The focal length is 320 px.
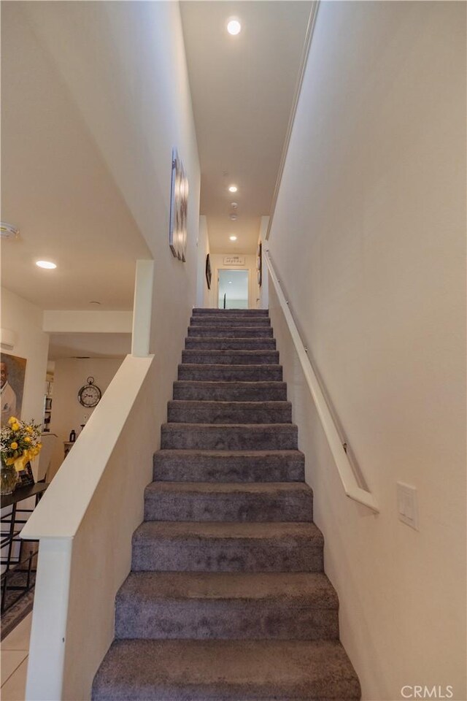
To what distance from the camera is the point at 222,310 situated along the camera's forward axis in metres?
4.88

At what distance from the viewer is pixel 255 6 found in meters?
3.18

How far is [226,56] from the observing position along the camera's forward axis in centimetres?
366

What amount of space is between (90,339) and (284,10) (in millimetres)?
4325

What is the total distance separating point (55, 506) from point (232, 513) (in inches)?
42.6

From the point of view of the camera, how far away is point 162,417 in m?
2.55

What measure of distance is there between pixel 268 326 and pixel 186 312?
43.6 inches

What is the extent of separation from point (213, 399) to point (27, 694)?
6.83 ft

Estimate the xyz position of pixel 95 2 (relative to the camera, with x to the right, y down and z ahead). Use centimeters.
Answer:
(-51, -129, 121)

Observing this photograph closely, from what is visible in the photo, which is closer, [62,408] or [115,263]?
[115,263]

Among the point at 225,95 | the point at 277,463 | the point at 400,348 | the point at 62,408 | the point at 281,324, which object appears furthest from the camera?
the point at 62,408

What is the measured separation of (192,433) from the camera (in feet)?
8.16

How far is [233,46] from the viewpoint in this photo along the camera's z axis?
355 centimetres

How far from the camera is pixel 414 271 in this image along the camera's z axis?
0.97 meters

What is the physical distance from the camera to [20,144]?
45.1 inches

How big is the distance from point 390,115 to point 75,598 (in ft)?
6.65

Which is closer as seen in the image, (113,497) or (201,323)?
(113,497)

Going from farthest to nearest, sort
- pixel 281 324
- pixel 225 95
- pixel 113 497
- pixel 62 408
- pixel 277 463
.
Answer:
pixel 62 408 > pixel 225 95 > pixel 281 324 > pixel 277 463 > pixel 113 497

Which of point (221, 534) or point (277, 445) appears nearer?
point (221, 534)

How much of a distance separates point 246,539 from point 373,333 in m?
1.27

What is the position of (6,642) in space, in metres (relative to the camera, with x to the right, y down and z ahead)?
(-1.44, 1.86, 2.06)

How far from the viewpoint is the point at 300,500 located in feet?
6.48

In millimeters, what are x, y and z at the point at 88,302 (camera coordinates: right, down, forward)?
(-1428, -471, 3191)
